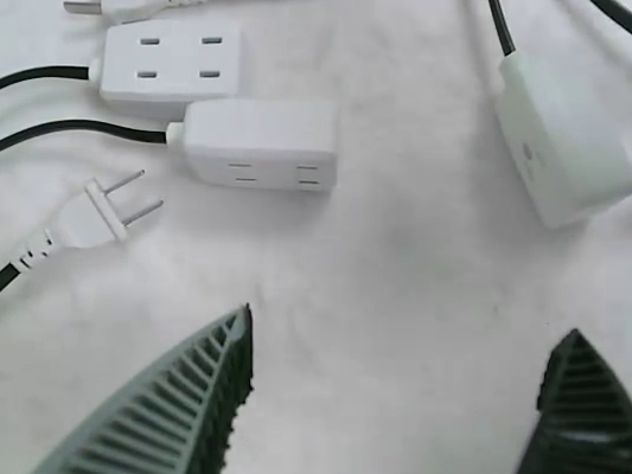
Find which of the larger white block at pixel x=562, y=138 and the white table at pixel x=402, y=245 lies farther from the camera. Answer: white table
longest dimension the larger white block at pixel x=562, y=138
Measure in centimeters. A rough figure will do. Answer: 5
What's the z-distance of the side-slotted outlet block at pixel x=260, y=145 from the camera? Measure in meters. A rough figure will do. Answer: 0.15
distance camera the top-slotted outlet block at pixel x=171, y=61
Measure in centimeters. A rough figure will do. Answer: 17
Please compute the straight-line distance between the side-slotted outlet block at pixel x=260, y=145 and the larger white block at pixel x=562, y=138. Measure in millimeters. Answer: 84
